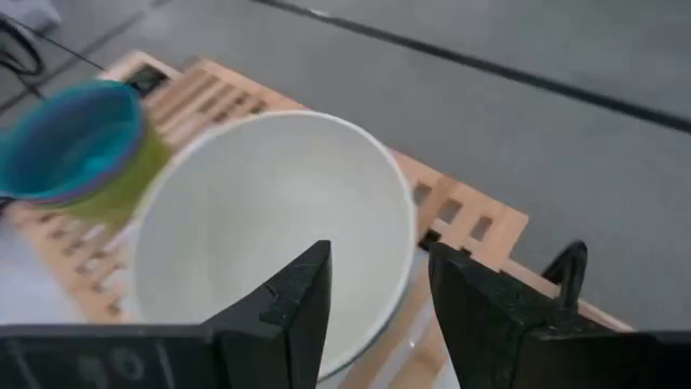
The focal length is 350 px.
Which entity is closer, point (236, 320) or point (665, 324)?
point (236, 320)

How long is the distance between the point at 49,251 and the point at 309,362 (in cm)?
33.6

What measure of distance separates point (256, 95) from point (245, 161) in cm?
16.4

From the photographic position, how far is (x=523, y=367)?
5.7cm

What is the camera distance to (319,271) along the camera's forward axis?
83 millimetres

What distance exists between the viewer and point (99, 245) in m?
0.294

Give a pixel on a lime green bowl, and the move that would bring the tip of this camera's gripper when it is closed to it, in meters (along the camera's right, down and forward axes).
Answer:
(131, 184), offset (-0.185, -0.028, 0.170)

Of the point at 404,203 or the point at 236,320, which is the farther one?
the point at 404,203

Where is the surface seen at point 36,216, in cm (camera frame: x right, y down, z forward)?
(-29.2, 1.9, 32.3)

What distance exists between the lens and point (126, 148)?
265mm

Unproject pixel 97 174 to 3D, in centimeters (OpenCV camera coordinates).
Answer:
(-18.6, -1.6, 25.6)

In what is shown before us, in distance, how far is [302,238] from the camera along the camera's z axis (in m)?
0.233

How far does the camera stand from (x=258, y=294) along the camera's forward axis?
71 millimetres

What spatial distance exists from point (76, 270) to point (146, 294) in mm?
165

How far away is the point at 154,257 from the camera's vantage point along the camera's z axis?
0.189 meters

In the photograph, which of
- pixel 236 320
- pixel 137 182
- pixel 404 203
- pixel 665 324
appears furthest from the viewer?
pixel 665 324

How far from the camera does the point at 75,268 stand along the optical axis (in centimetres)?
28.5

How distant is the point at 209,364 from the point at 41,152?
0.365m
